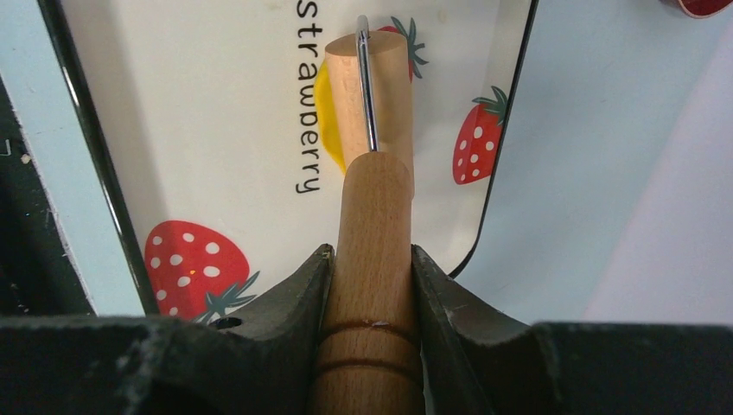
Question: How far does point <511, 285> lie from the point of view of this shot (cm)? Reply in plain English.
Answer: From the lens, point <511, 285> is about 47.5 centimetres away.

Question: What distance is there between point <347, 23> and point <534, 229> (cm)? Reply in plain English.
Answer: The segment joining point <347, 23> and point <534, 229> has a length of 34.0 centimetres.

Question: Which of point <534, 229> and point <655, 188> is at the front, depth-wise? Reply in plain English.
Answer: Between point <534, 229> and point <655, 188>, the one that comes first in depth is point <534, 229>.

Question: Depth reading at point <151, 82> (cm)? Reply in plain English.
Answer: From the lens, point <151, 82> is about 16.3 centimetres away.

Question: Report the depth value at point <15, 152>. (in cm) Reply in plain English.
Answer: The range from the camera to point <15, 152> is 15.7 centimetres.

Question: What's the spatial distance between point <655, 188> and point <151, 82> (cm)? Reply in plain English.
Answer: The direct distance between point <655, 188> and point <151, 82> works out to 67.8 centimetres.

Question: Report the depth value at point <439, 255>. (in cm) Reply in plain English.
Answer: In camera coordinates, point <439, 255> has a depth of 34.5 centimetres.

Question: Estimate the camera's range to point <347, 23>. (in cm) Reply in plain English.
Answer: In this image, the depth of point <347, 23> is roughly 19.9 centimetres.

